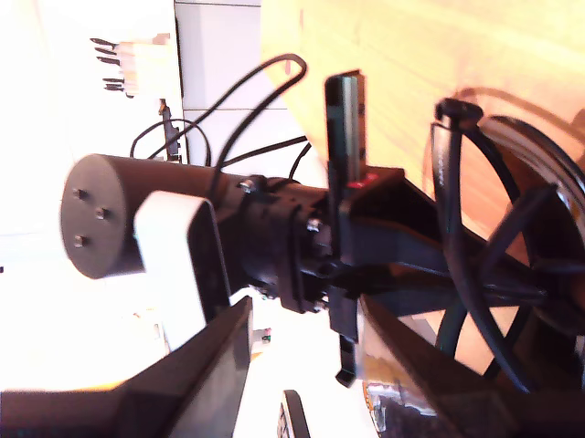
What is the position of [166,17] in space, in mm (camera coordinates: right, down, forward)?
(-602, -931, 1900)

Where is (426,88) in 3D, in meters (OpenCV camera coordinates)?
(0.080, -0.083, 0.260)

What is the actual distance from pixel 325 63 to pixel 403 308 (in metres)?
0.311

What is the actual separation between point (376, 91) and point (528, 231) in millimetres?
179

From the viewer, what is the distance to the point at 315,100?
1.522 feet

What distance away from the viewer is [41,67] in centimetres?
201.5

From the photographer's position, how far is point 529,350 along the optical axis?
193mm

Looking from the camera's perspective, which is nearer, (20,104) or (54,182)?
(20,104)

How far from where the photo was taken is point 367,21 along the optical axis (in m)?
0.329

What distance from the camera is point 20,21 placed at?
1.830 meters

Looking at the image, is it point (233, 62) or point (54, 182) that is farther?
point (54, 182)

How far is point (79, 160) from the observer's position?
206 millimetres

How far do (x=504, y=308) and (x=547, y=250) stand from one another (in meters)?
0.044

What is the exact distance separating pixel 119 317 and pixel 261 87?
6.478 feet

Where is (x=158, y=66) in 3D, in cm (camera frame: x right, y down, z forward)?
(-73.3, -81.3, 217.5)

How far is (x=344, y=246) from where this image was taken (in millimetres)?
182

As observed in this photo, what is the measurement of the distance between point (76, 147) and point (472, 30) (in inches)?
100.01

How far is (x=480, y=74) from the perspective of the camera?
0.213 m

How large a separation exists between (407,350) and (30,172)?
257.1 cm

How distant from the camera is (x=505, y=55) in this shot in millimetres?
196

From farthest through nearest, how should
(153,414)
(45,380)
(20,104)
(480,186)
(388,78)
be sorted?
1. (45,380)
2. (20,104)
3. (388,78)
4. (480,186)
5. (153,414)

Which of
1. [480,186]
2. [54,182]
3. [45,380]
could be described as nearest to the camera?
[480,186]

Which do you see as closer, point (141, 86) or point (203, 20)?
point (203, 20)
